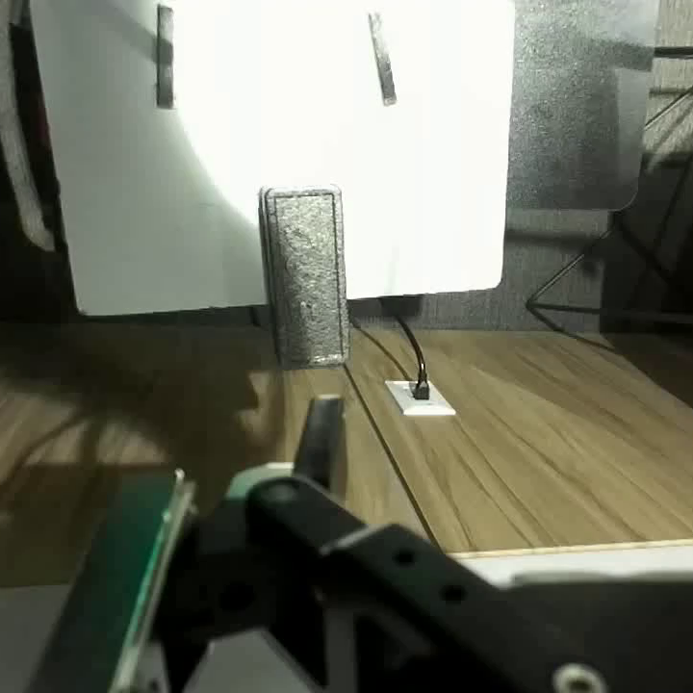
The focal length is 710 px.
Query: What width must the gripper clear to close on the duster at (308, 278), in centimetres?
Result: 5.2 centimetres
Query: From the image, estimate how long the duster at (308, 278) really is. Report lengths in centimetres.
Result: 12.2 centimetres
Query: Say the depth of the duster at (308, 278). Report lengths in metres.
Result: 0.471 metres
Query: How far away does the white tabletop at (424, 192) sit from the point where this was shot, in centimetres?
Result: 49.0 centimetres
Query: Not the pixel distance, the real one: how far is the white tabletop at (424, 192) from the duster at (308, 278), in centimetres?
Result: 10.1 centimetres
